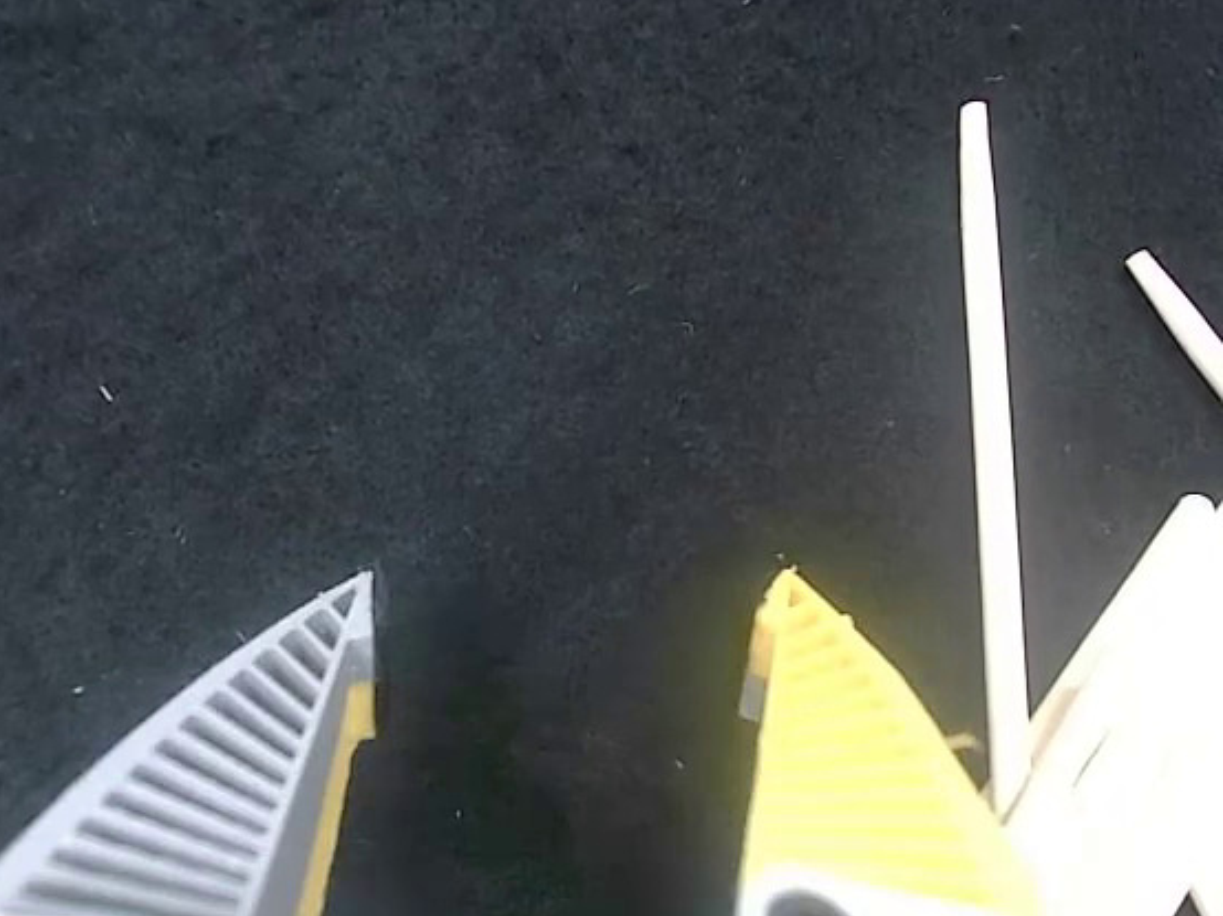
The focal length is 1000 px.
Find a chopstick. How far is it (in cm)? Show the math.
Pixel: (992, 431)
Endpoints: (974, 102), (1013, 805)
Size in pixels = √((1013 − 974)² + (805 − 102)²) = 704 px
Actual size ≈ 12.7 cm
Depth = focal length × actual size ÷ size in pixels = 1000 × 12.7 ÷ 704 = 18.0 cm
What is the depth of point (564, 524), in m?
0.159
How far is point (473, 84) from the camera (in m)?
0.172
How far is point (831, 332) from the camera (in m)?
0.175
